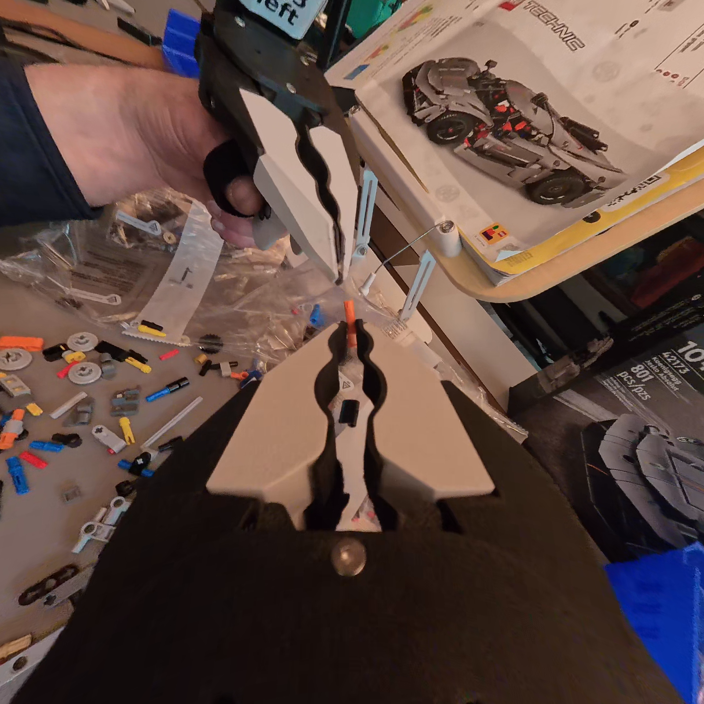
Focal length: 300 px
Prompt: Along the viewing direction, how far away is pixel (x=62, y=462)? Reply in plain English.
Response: Pixel (x=62, y=462) sits about 196 mm away.

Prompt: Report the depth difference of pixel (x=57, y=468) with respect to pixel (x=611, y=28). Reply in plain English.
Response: -79 mm.

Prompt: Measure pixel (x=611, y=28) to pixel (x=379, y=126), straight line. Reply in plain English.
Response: It comes to 225 mm.

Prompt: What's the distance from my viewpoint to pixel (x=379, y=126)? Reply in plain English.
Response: Close to 296 mm.

